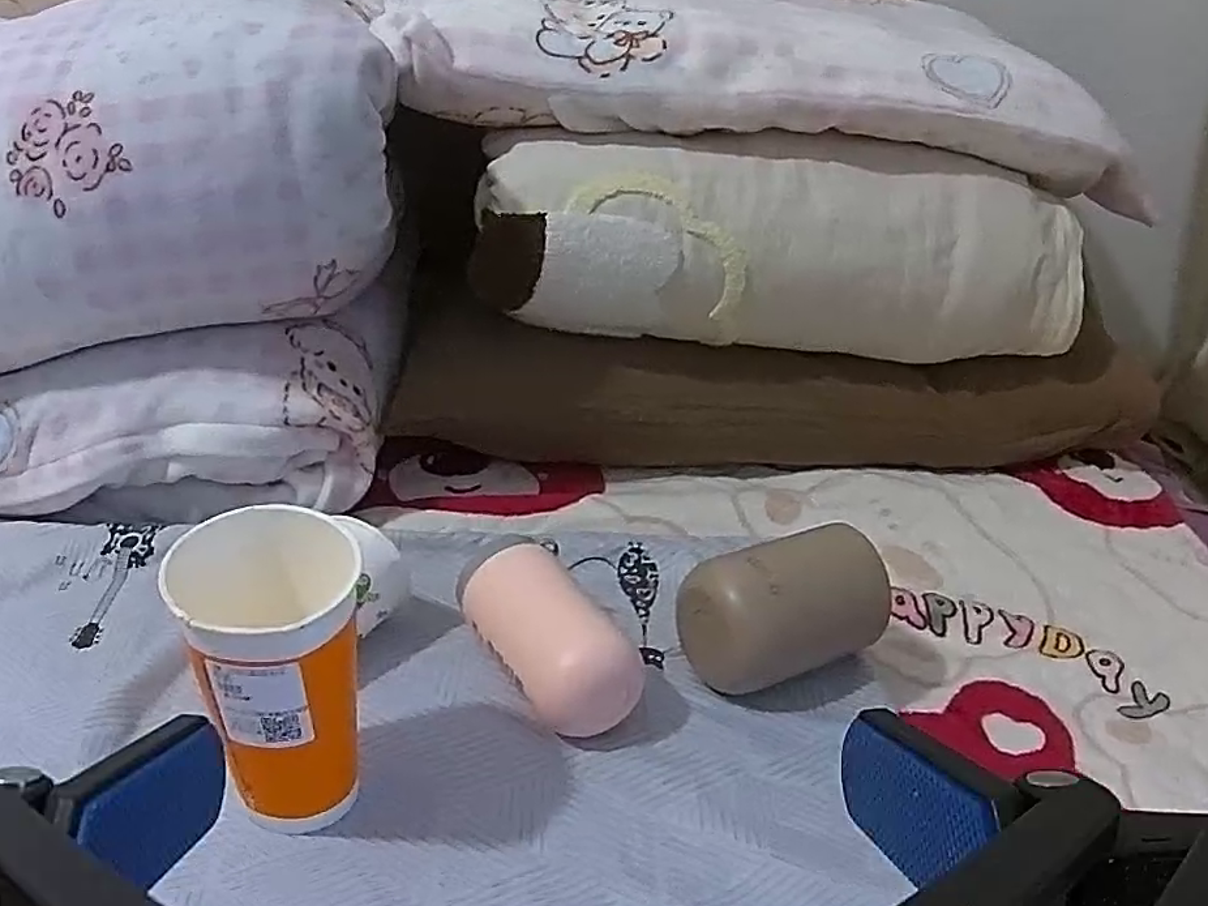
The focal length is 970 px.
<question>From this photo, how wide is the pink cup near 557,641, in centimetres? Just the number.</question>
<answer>6.1</answer>
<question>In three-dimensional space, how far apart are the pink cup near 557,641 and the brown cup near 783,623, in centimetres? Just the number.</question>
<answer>11.8</answer>
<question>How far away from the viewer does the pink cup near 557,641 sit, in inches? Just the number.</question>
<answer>18.9</answer>
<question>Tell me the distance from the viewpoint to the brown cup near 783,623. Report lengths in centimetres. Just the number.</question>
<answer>48.9</answer>
